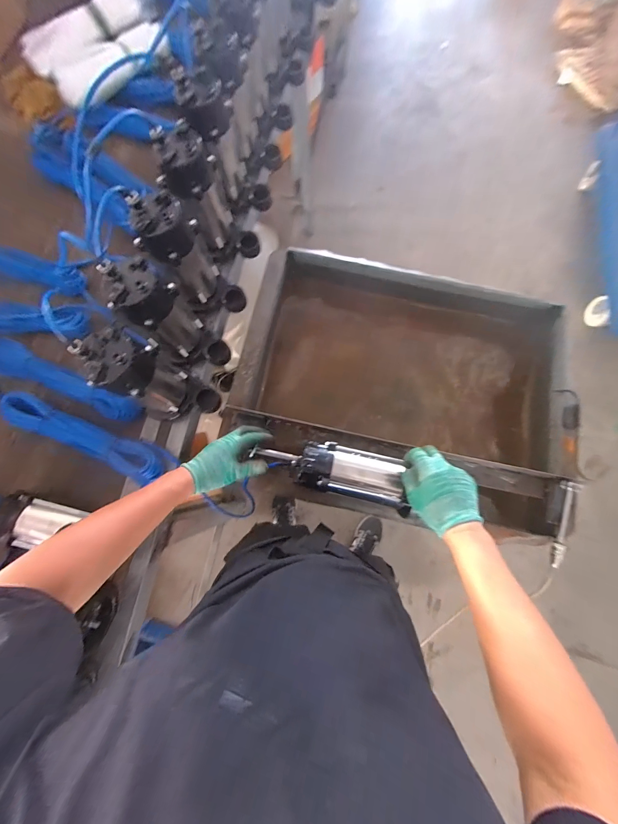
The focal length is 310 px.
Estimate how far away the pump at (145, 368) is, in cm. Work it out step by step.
Edges: (80, 339), (212, 412)
Real size ≈ 28.1 cm
Apparent size = sqrt((212 - 80)^2 + (412 - 339)^2) = 151 px
Depth = focal length * real size / apparent size = 310 * 28.1 / 151 = 57.7 cm
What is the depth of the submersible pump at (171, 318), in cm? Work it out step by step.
Edges: (102, 260), (219, 366)
Real size ≈ 30.0 cm
Apparent size = sqrt((219 - 102)^2 + (366 - 260)^2) = 158 px
Depth = focal length * real size / apparent size = 310 * 30.0 / 158 = 58.9 cm
